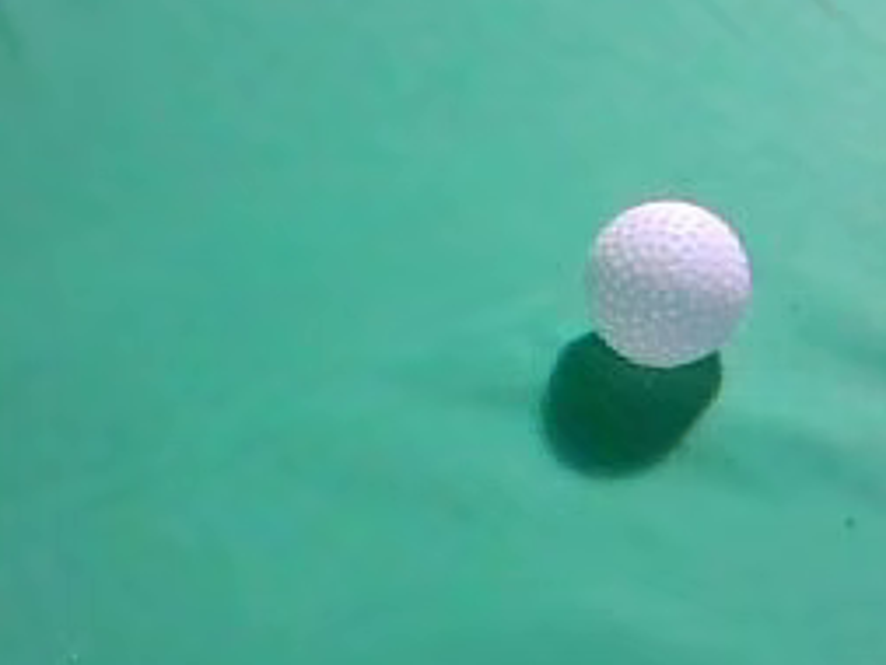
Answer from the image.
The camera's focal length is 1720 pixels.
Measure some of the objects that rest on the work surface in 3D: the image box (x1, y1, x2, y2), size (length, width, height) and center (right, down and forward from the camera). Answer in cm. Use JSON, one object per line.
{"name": "white golf ball", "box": [588, 200, 753, 368], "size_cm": [3.7, 2.9, 3.8], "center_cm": [5.6, -0.7, 42.1]}

